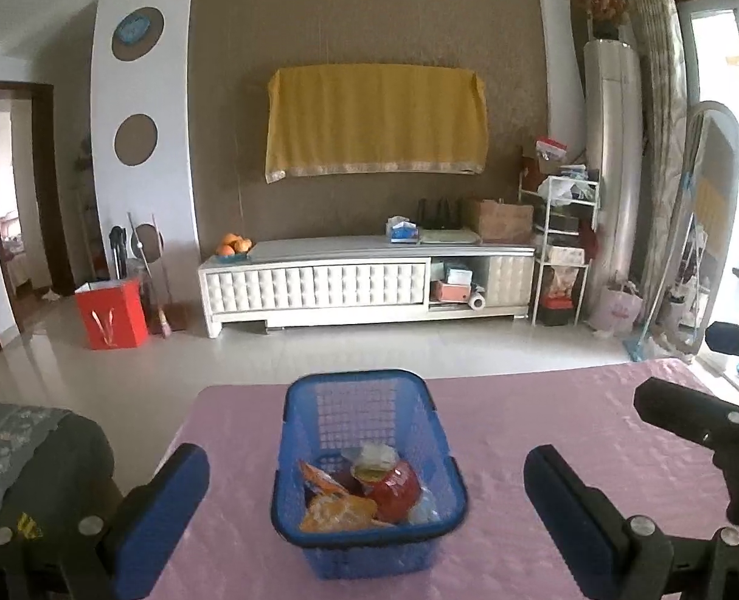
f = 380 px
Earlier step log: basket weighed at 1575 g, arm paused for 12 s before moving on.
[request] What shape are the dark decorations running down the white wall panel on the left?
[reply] Round, like discs
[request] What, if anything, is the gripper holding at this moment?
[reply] The gripper isn't holding anything; its jaws are open and empty.
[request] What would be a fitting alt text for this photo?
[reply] Open robot grippers face a blue basket of packaged items on a pink-covered table in a living room.
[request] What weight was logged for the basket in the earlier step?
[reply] The basket's logged weight was 1575 g.
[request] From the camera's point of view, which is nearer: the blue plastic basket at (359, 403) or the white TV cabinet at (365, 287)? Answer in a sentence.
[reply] In this photo, of the blue plastic basket at (359, 403) and the white TV cabinet at (365, 287), the one closer to the camera is the blue plastic basket.
